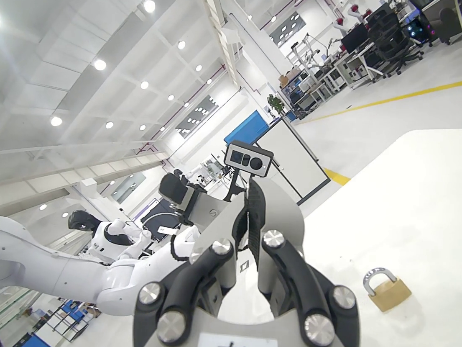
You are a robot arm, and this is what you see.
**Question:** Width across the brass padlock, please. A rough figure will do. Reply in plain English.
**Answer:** Somewhere near 41 millimeters.

